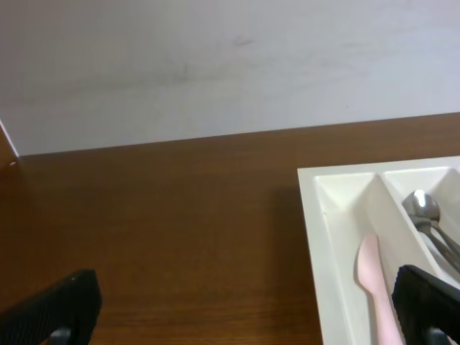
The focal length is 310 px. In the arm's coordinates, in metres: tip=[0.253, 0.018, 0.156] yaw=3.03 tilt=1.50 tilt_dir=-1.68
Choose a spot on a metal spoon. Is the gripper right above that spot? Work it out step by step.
Metal spoon: pixel (419, 204)
Going straight down, the gripper lands: below the picture
Error right in the picture ≈ 0.177 m
Error up in the picture ≈ 0.221 m
Picture right, in the arm's axes = (cos(yaw), sin(yaw)) = (cos(3.03), sin(3.03)) = (-0.994, 0.111)
Picture up, in the arm's axes = (-sin(yaw), cos(yaw)) = (-0.111, -0.994)
Move = error right × picture right + error up × picture up = 0.177 × (-0.994, 0.111) + 0.221 × (-0.111, -0.994) = (-0.200, -0.200) m
Target = tip + move = (0.253, 0.018) + (-0.200, -0.200) = (0.053, -0.182) m
Length of the move = √((-0.200)² + (-0.200)²) = 0.283 m
Lined up (within 0.02 m)? 0.283 ≥ 0.02, so no
